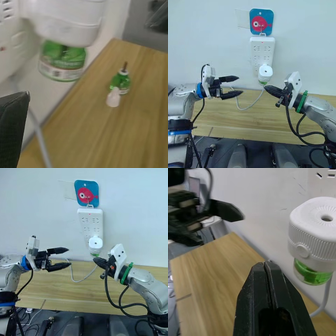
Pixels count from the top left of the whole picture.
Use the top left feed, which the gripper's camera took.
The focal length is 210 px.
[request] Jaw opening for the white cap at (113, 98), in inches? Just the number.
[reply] 1.1
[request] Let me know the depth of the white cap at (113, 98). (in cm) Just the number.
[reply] 42.7
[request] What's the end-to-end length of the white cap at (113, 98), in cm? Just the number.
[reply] 4.3
